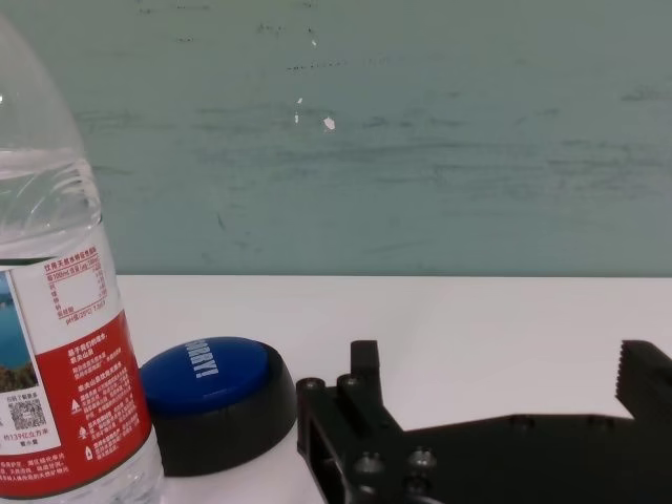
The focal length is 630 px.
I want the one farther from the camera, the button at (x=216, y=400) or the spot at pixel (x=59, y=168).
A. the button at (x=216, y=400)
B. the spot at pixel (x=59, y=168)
A

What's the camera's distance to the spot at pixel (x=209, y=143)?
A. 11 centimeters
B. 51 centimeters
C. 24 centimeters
B

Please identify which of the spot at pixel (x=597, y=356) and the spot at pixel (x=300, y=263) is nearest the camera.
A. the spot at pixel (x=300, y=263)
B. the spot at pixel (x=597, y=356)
B

